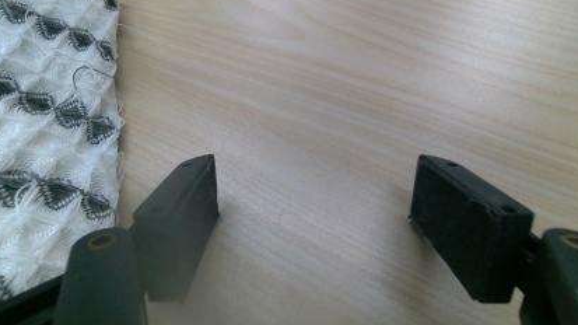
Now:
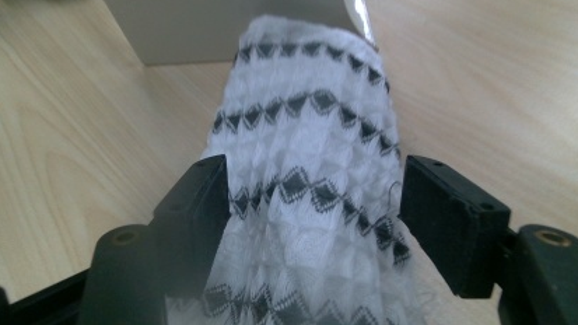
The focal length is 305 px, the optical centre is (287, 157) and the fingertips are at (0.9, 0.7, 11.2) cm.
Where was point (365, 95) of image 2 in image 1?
[62, 1]
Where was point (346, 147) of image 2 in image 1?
[11, 38]
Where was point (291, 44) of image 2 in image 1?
out of view
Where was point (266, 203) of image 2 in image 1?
out of view
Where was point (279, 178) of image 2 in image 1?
out of view
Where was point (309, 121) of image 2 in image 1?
out of view
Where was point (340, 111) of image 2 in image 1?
[5, 7]
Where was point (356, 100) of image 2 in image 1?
[41, 2]
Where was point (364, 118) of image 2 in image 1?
[48, 16]
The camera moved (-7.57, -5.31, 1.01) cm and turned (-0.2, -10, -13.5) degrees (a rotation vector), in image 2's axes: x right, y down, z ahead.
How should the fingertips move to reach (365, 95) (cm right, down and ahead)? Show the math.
In image 1: (62, 1)
Lens distortion: small
Corrected for the turn = (62, 1) rotated by (0.2, 10, 13.5) degrees = (172, -24)
Shift in x = 172 - 365 = -193 px
Pixels from centre = 172 - 287 = -115 px
Depth = (focal length × move right - pixels from centre × move ahead) / shift = (305 × (-7.57) - (-115) × 1.01) / (-193) = (-2308.85 - (-116.15)) / (-193) = -2192.7 / (-193) = 11.4 cm
Right of the camera = (x - centre x) × depth / focal length = (365 - 287) × 11.4 / 305 = 2.9 cm
Down from the camera = (y - centre y) × depth / focal length = (95 - 157) × 11.4 / 305 = -2.3 cm
From the fingertips = (right, down, depth) - fingertips = (2.9, -2.3, 11.4) - (0.9, 0.7, 11.2) = (2.0, -3.0, 0.2) cm
Between the fingers? no
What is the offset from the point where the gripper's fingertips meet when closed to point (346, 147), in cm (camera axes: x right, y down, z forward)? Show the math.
In image 1: (11, 38)
Lens distortion: small
Corrected for the turn = (11, 38) rotated by (0.2, 10, 13.5) degrees = (124, 2)
Shift in x = 124 - 346 = -222 px
Pixels from centre = 124 - 287 = -163 px
Depth = (focal length × move right - pixels from centre × move ahead) / shift = (305 × (-7.57) - (-163) × 1.01) / (-222) = (-2308.85 - (-164.63)) / (-222) = -2144.22 / (-222) = 9.7 cm
Right of the camera = (x - centre x) × depth / focal length = (346 - 287) × 9.7 / 305 = 1.9 cm
Down from the camera = (y - centre y) × depth / focal length = (147 - 157) × 9.7 / 305 = -0.3 cm
From the fingertips = (right, down, depth) - fingertips = (1.9, -0.3, 9.7) - (0.9, 0.7, 11.2) = (1.0, -1.0, -1.5) cm
Between the fingers? maybe
